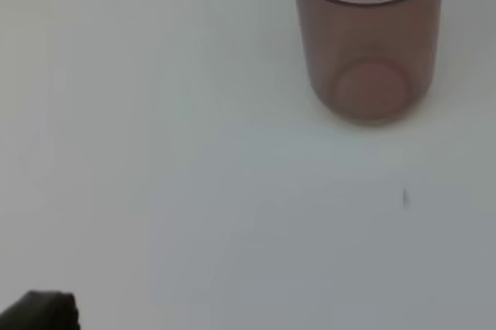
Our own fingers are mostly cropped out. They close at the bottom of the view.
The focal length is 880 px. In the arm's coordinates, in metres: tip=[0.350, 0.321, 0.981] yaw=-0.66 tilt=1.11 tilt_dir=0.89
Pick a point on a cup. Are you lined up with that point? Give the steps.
Cup: at (366, 9)
Spot straight below the gripper: below the picture
Error right in the picture ≈ 0.013 m
Error up in the picture ≈ 0.201 m
Picture right, in the arm's axes = (cos(yaw), sin(yaw)) = (cos(-0.66), sin(-0.66)) = (0.790, -0.613)
Picture up, in the arm's axes = (-sin(yaw), cos(yaw)) = (0.613, 0.790)
Move = error right × picture right + error up × picture up = 0.013 × (0.790, -0.613) + 0.201 × (0.613, 0.790) = (0.133, 0.151) m
Goal = tip + move = (0.350, 0.321) + (0.133, 0.151) = (0.483, 0.472) m
Distance to move = √(0.133² + 0.151²) = 0.201 m
Lined up (within 0.02 m)? 0.201 ≥ 0.02, so no
